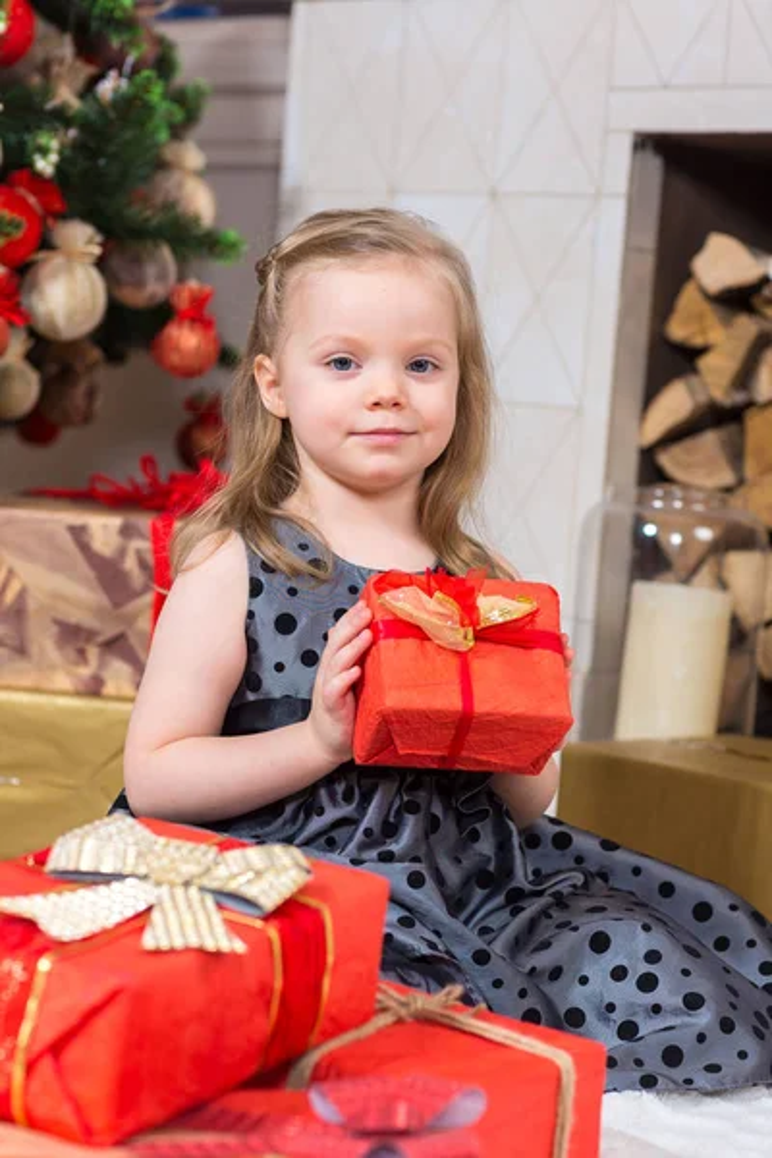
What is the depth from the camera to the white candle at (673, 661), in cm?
212.5
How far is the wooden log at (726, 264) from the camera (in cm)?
227.3
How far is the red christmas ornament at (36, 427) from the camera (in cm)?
251.4
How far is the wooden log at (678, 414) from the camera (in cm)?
230.5
